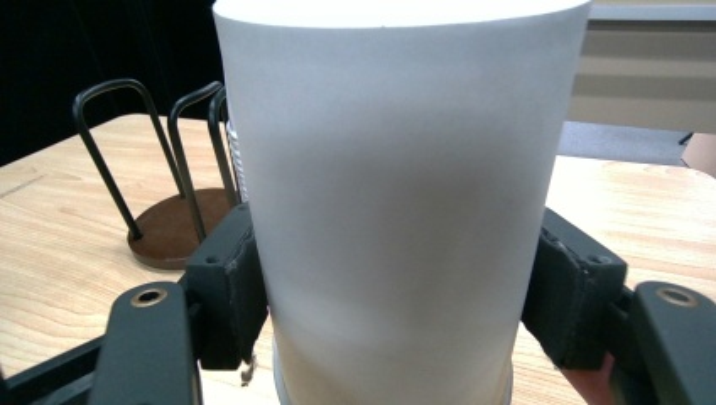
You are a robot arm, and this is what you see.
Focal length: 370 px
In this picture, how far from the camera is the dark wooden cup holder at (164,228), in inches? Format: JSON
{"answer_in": 12.5}
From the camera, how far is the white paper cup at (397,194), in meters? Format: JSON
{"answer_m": 0.048}
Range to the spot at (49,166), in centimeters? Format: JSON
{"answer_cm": 45.2}
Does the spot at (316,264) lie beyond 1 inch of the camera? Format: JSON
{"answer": true}
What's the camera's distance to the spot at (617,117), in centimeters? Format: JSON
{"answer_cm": 133.9}
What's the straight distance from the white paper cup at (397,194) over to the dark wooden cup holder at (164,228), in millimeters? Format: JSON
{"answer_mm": 320}
